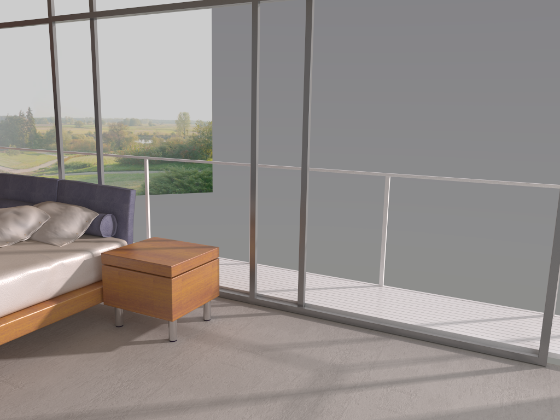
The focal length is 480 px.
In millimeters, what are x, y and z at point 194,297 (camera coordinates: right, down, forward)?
(-605, 617, 3428)

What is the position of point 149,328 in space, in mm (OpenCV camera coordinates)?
(-953, 865, 3544)

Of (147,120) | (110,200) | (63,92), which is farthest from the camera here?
(147,120)

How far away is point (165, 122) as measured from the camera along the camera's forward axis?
23.6 meters

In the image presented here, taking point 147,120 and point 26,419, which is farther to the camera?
point 147,120

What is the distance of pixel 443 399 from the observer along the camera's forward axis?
2.71 m

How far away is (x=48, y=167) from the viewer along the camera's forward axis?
71.8 ft

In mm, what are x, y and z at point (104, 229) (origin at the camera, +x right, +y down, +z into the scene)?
(-1382, 157, 3825)

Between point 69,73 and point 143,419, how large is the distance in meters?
22.2

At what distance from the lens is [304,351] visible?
10.6 ft

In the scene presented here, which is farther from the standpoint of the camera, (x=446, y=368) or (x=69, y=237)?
(x=69, y=237)

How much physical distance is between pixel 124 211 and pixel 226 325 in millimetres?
1233

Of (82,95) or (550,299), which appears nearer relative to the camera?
(550,299)

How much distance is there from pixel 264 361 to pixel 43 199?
259 cm

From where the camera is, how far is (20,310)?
305cm

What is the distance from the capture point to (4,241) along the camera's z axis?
359cm

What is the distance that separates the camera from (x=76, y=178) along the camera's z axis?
22470 millimetres

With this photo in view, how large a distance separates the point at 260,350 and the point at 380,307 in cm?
112

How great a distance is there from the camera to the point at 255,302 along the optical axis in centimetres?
402

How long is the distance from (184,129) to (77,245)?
21.2 metres

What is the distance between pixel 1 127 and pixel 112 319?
20737 millimetres

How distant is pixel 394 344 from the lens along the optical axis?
3364mm

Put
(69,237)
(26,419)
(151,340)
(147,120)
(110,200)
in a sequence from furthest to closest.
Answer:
(147,120) → (110,200) → (69,237) → (151,340) → (26,419)
